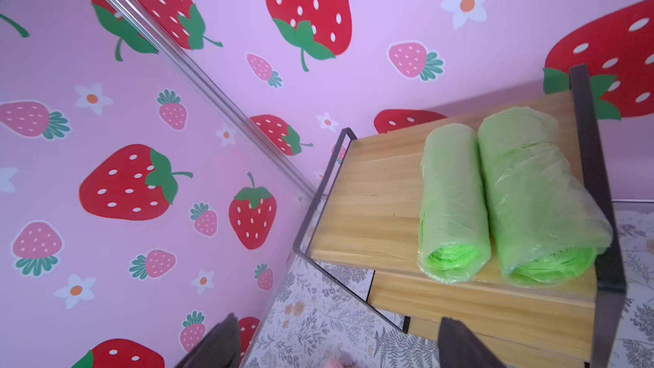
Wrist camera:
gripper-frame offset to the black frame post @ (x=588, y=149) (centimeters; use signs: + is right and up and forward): (19.3, 1.9, 13.6)
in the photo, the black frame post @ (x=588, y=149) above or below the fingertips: above
